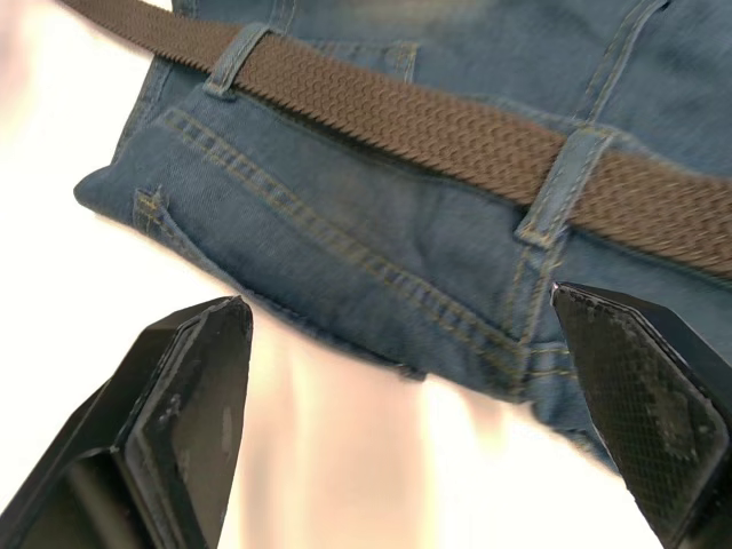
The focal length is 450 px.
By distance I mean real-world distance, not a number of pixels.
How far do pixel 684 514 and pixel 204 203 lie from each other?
0.222m

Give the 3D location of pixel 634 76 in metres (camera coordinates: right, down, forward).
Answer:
(0.135, -0.096, 0.213)

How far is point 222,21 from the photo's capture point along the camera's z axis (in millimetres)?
279

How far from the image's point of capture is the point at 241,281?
0.705 ft

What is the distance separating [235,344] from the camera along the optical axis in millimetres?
87

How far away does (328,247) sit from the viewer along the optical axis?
0.679ft

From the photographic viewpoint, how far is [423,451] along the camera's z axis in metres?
0.185

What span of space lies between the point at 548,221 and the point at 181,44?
0.243 meters

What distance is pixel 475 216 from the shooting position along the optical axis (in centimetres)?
19.0

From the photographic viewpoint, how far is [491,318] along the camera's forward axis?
17.5 cm

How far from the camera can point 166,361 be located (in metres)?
0.065

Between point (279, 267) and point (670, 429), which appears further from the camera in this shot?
point (279, 267)

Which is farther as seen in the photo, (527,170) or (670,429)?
(527,170)

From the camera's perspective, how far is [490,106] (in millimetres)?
201

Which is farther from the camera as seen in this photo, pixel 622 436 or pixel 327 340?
pixel 327 340

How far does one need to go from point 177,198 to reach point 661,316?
8.82 inches

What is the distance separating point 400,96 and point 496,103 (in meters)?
0.048

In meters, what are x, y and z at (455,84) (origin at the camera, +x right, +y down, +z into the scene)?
(0.050, -0.097, 0.229)

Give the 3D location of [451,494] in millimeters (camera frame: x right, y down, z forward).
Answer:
(37, 91, 178)

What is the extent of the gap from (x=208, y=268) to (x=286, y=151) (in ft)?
0.239

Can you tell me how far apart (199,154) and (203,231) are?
0.159ft
